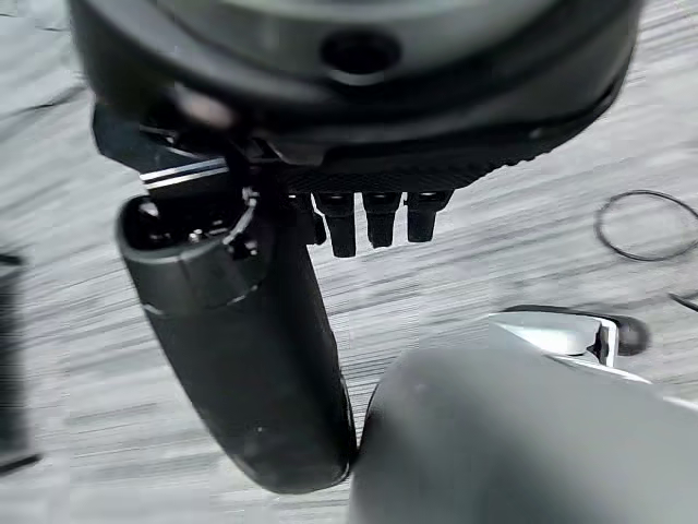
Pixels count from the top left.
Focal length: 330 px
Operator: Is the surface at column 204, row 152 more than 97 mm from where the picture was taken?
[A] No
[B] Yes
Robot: A
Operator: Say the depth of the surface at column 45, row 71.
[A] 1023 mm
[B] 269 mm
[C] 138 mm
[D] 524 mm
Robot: A
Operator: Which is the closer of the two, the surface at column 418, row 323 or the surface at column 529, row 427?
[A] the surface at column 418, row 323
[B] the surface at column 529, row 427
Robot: B
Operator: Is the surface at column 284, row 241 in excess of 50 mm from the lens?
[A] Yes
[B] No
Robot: A
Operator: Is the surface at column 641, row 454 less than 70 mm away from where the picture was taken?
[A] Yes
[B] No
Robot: B
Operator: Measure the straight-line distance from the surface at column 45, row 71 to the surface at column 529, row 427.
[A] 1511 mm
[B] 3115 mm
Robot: A
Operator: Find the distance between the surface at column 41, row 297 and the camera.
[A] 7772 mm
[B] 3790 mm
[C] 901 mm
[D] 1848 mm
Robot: C
